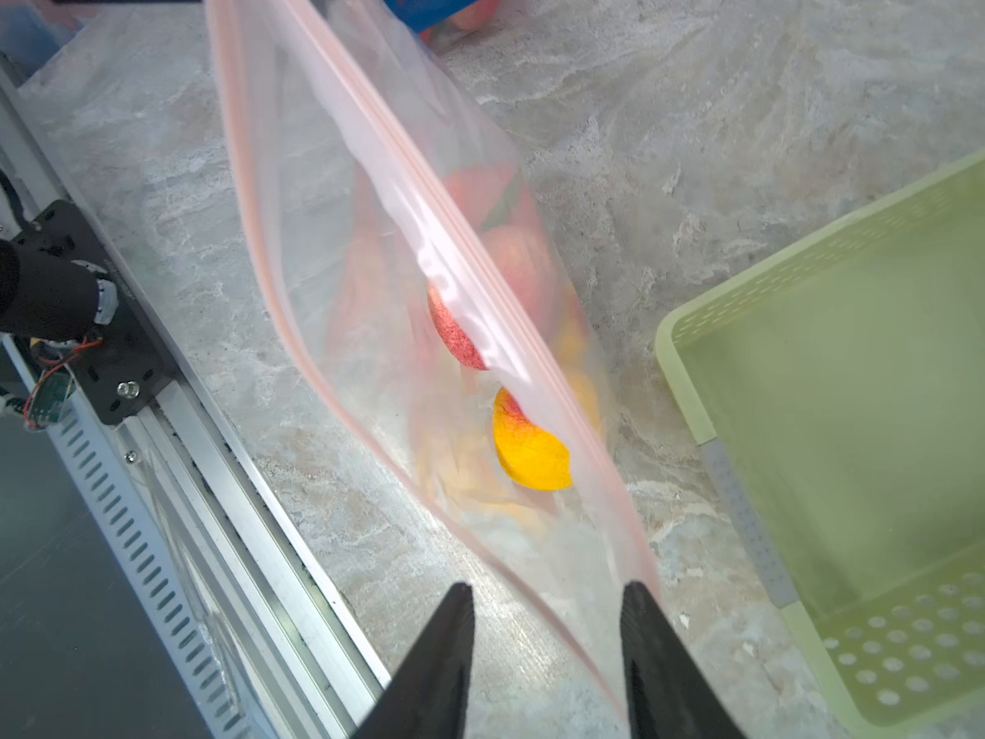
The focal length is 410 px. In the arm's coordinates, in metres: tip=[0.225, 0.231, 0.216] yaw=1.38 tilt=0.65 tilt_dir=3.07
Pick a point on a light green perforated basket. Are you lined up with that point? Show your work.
Light green perforated basket: at (920, 378)
Spot straight below the gripper: (579, 499)
Error right in the picture ≈ 0.235 m
Error up in the picture ≈ 0.080 m
Picture right, in the arm's axes = (cos(yaw), sin(yaw)) = (cos(1.38), sin(1.38)) = (0.190, 0.982)
Picture up, in the arm's axes = (-sin(yaw), cos(yaw)) = (-0.982, 0.190)
Move = error right · picture right + error up · picture up = 0.235 · (0.190, 0.982) + 0.080 · (-0.982, 0.190) = (-0.034, 0.246) m
Target = tip + move = (0.225, 0.231) + (-0.034, 0.246) = (0.191, 0.477) m
Distance to move = √((-0.034)² + 0.246²) = 0.248 m
Lined up (within 0.02 m)? 0.248 ≥ 0.02, so no
